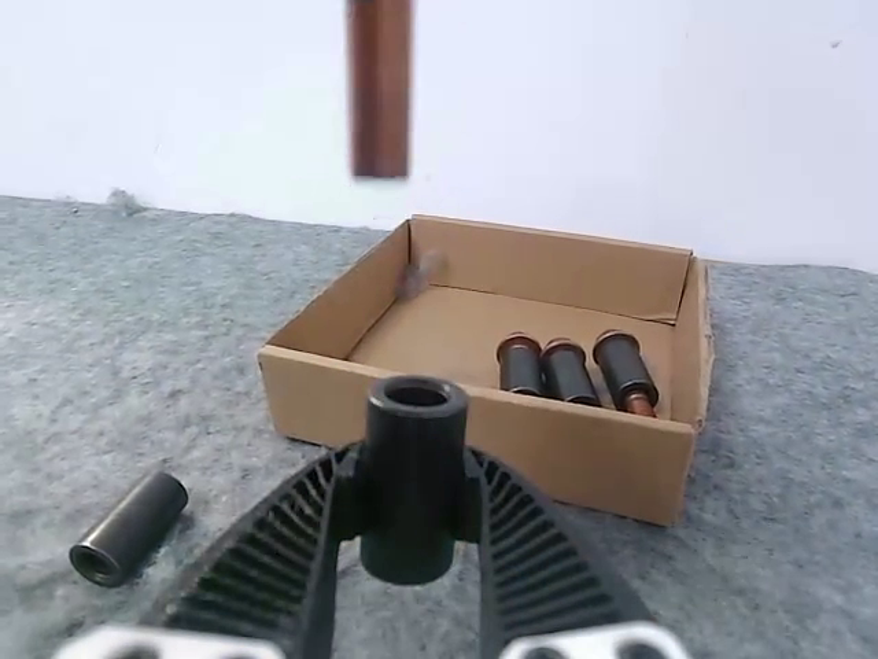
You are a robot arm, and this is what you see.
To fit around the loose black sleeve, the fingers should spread 0.018m.
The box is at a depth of 0.213m.
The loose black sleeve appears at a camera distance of 0.200m.
